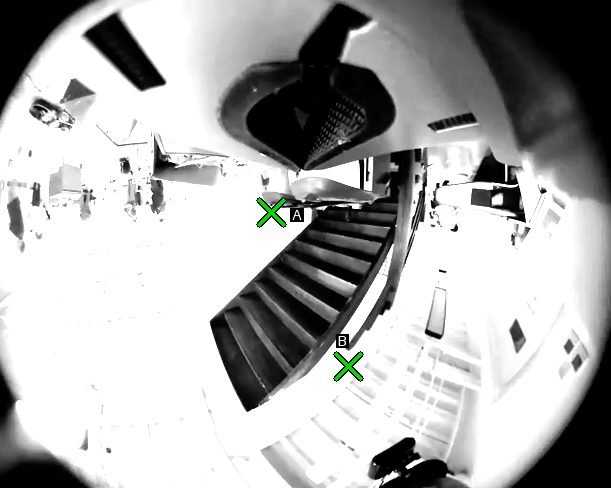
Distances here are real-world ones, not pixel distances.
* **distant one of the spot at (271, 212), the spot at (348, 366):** The spot at (271, 212)
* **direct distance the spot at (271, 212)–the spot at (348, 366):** 2.05 m
